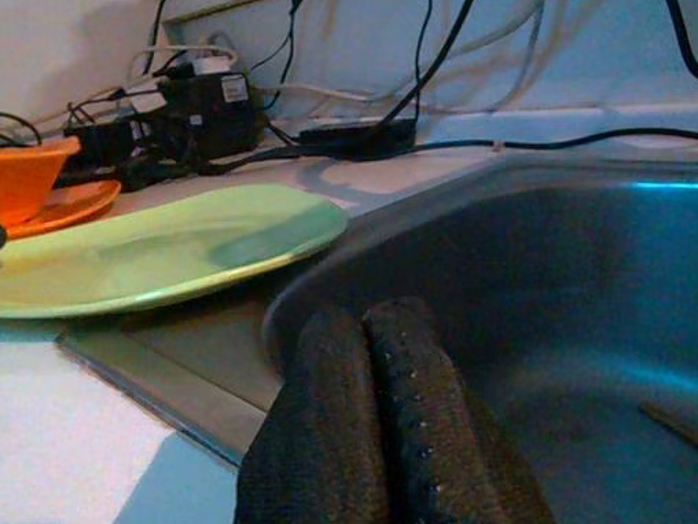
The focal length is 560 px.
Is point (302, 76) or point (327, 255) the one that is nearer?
point (327, 255)

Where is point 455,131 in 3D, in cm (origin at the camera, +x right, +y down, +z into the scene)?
(11.2, -13.8, 58.9)

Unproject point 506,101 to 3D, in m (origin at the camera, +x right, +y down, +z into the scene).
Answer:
(0.156, -0.160, 0.557)

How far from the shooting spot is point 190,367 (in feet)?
0.66

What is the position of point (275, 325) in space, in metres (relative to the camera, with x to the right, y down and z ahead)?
(-0.035, 0.030, 0.257)

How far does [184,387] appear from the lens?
0.18m

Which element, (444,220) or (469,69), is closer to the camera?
(444,220)

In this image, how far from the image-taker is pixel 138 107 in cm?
73.7

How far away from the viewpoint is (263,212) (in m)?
0.39

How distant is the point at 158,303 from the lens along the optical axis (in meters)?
0.23

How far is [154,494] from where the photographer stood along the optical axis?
0.14m

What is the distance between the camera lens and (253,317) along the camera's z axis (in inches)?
9.71

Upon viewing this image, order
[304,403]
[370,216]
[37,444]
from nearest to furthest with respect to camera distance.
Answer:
[304,403], [37,444], [370,216]

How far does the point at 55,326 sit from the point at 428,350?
0.24 meters

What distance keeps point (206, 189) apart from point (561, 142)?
0.35 metres

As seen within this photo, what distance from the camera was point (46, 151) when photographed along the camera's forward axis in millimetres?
446

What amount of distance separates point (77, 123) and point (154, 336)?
0.70 m

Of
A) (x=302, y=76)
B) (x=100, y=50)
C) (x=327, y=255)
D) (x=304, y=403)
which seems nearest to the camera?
(x=304, y=403)

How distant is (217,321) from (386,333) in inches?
6.83

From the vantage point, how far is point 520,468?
6.3 centimetres

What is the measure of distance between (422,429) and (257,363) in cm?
14.9

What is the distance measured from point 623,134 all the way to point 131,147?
0.51 metres

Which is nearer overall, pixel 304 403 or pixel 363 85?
pixel 304 403
